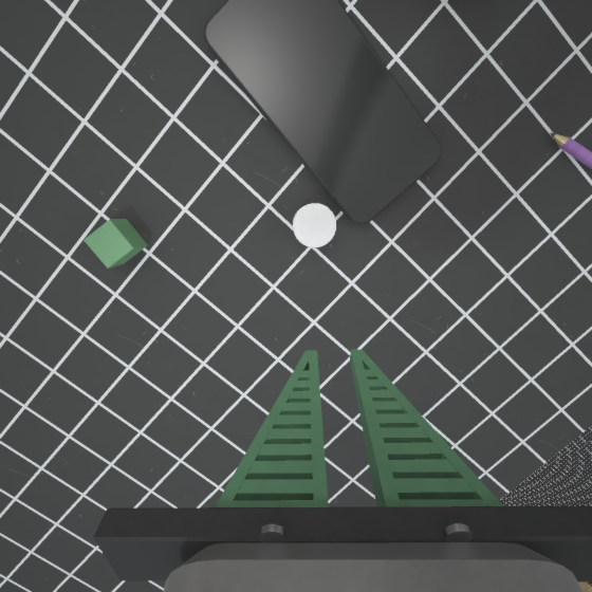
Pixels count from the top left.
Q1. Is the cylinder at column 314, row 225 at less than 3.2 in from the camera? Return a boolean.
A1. False

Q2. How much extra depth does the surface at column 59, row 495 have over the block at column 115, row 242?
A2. Around 2.7 in.

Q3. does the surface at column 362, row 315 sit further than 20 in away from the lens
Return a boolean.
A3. False

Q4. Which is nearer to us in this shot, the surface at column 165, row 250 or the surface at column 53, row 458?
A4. The surface at column 165, row 250.

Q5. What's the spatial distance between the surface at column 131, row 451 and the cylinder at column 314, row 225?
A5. Around 9.0 in.

